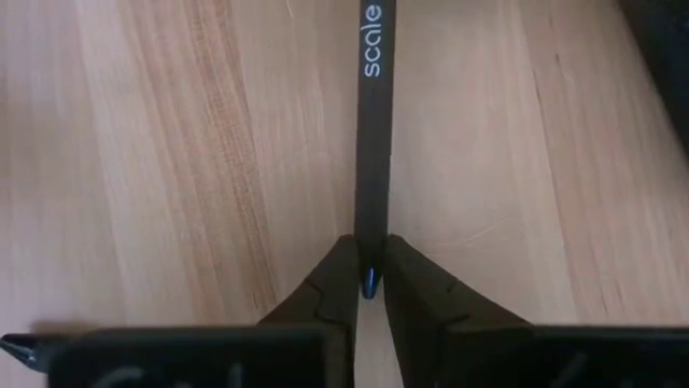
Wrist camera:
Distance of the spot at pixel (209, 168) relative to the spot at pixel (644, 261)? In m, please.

As the crow flies, the spot at pixel (644, 261) to the spot at pixel (209, 168) is 0.133 m.

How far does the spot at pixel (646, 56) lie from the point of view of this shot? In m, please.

The spot at pixel (646, 56) has a depth from the camera of 0.107 m.

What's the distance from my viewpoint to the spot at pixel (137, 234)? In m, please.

Relative to the camera, the spot at pixel (137, 234) sits at a depth of 0.098 m.

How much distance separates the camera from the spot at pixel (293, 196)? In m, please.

The distance from the camera to the spot at pixel (293, 196) comes out to 0.100 m.

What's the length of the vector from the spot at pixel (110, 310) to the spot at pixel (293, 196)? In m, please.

The distance of the spot at pixel (110, 310) from the spot at pixel (293, 196) is about 0.060 m.

